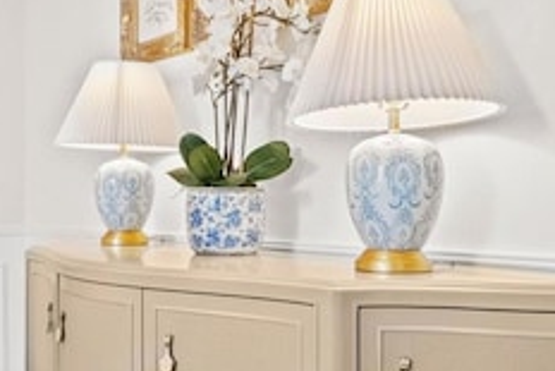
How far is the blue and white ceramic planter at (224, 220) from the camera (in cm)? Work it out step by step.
Endpoints: (185, 220), (265, 220)
Real size ≈ 18.8 cm
Size in pixels = 265 - 185 = 80 px
Focal length ≈ 740 px
Depth = focal length * real size / size in pixels = 740 * 18.8 / 80 = 173.9 cm
